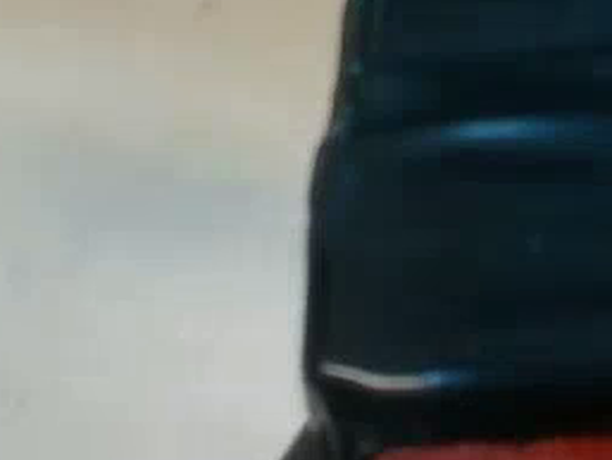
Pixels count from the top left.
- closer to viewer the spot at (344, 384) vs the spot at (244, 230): the spot at (344, 384)
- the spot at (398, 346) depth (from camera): 0.081m
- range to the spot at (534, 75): 0.086m
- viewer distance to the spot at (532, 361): 0.080m
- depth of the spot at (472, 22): 0.088m
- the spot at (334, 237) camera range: 0.084m
